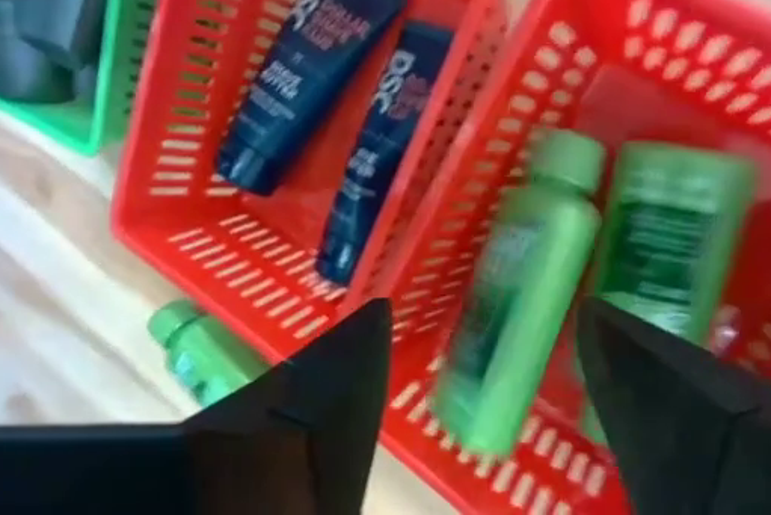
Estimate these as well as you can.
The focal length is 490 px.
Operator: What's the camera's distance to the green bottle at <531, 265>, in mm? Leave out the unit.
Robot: 147
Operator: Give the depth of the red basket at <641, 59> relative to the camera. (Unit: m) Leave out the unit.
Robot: 0.152
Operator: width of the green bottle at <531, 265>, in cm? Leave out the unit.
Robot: 3.0
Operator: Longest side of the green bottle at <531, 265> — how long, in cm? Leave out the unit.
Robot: 10.0
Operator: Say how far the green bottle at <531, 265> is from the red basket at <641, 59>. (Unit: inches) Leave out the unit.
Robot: 2.9
